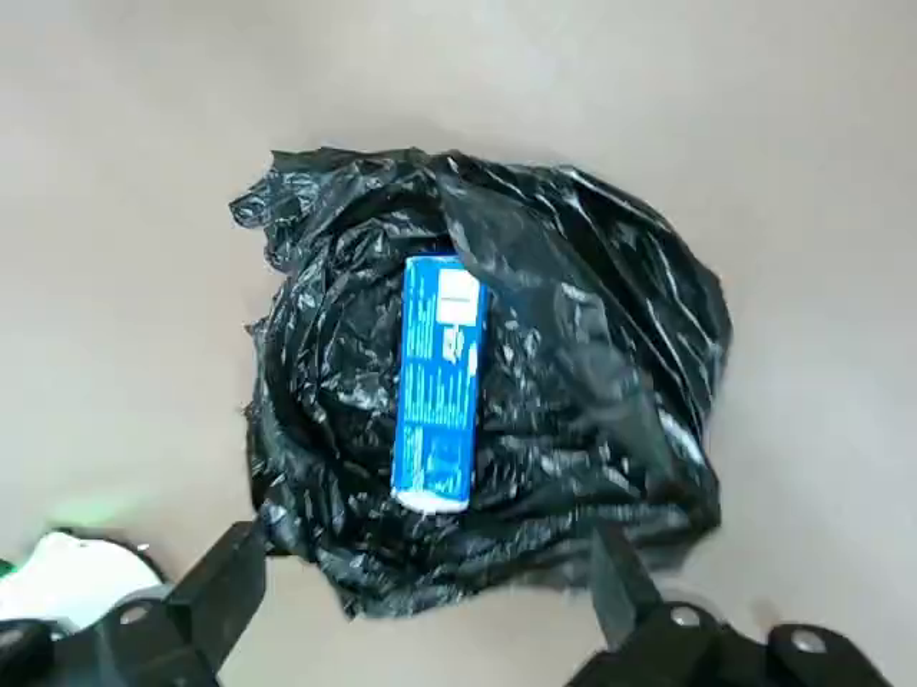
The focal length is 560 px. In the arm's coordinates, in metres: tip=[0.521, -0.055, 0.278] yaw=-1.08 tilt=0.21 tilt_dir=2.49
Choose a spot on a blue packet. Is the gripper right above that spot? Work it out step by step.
Blue packet: pixel (437, 379)
Spot straight below the gripper: (524, 343)
Error right in the picture ≈ -0.055 m
Error up in the picture ≈ -0.017 m
Picture right, in the arm's axes = (cos(yaw), sin(yaw)) = (cos(-1.08), sin(-1.08)) = (0.471, -0.882)
Picture up, in the arm's axes = (-sin(yaw), cos(yaw)) = (0.882, 0.471)
Move = error right · picture right + error up · picture up = -0.055 · (0.471, -0.882) + (-0.017) · (0.882, 0.471) = (-0.041, 0.041) m
New position = tip + move = (0.521, -0.055) + (-0.041, 0.041) = (0.480, -0.014) m
Distance to move = √((-0.041)² + 0.041²) = 0.058 m
Lined up (within 0.02 m)? 0.058 ≥ 0.02, so no
